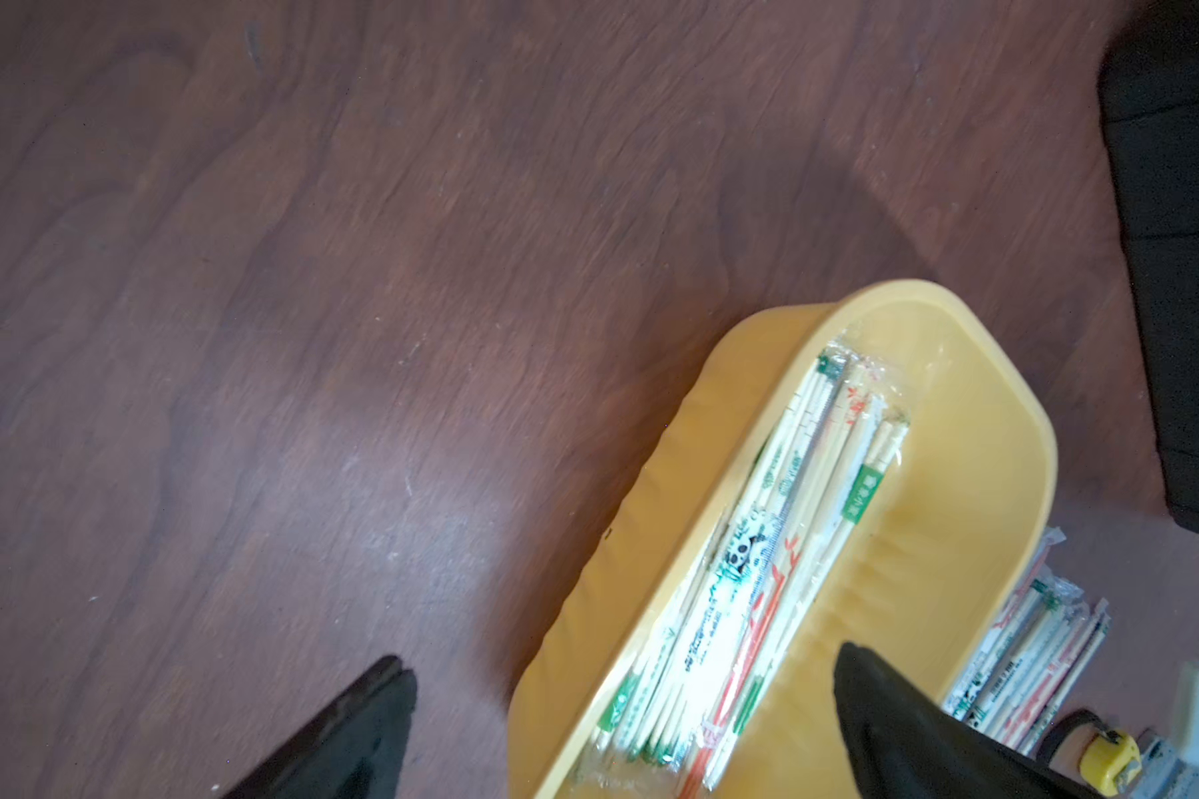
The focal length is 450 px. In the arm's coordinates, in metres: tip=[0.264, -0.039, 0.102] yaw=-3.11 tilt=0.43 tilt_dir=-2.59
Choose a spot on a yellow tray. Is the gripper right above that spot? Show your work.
Yellow tray: at (934, 556)
Going straight down, the gripper lands at: (548, 484)
Error right in the picture ~ 0.183 m
Error up in the picture ~ -0.054 m
Picture right, in the arm's axes = (cos(yaw), sin(yaw)) = (cos(-3.11), sin(-3.11)) = (-1.000, -0.032)
Picture up, in the arm's axes = (-sin(yaw), cos(yaw)) = (0.032, -1.000)
Move = error right * picture right + error up * picture up = 0.183 * (-1.000, -0.032) + (-0.054) * (0.032, -1.000) = (-0.185, 0.048) m
Goal = tip + move = (0.264, -0.039) + (-0.185, 0.048) = (0.079, 0.009) m
Distance to move = sqrt((-0.185)**2 + 0.048**2) = 0.191 m
Lined up (within 0.02 m)? 0.191 >= 0.02, so no
